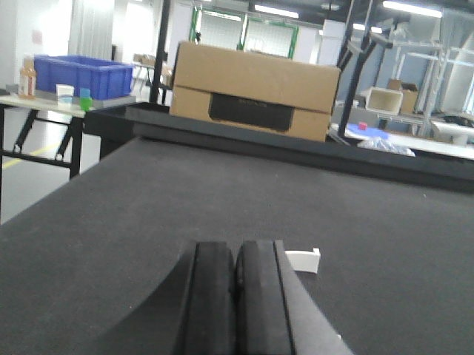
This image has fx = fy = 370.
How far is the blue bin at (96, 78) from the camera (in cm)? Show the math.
Physical size ≈ 45.7 cm
Endpoints: (35, 68), (130, 84)
Size in pixels = sqrt((130 - 35)^2 + (84 - 68)^2) = 96 px
Distance = focal length * physical size / size in pixels = 370 * 45.7 / 96 = 176.1 cm
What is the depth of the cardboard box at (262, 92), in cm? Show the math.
Physical size ≈ 46.4 cm
Endpoints: (174, 77), (332, 105)
Size in pixels = sqrt((332 - 174)^2 + (105 - 77)^2) = 160 px
Distance = focal length * physical size / size in pixels = 370 * 46.4 / 160 = 107.3 cm
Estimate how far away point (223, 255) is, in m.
0.103
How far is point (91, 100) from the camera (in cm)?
156.6
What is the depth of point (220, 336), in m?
0.077
